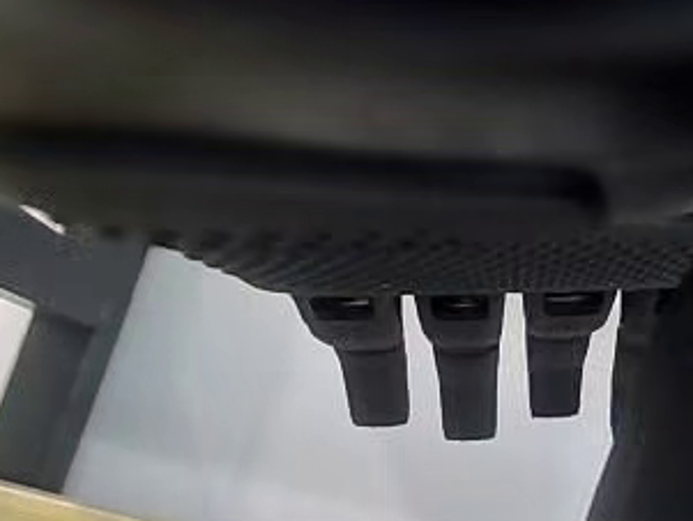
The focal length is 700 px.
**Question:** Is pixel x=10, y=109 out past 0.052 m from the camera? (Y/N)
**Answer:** Y

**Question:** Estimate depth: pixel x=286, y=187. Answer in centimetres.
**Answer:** 6.4 cm

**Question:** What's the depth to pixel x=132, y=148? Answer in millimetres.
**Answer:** 65 mm

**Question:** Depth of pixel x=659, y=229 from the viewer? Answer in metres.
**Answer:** 0.065 m

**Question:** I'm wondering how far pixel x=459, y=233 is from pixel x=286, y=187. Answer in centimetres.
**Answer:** 1.7 cm

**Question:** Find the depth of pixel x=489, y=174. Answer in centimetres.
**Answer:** 5.8 cm

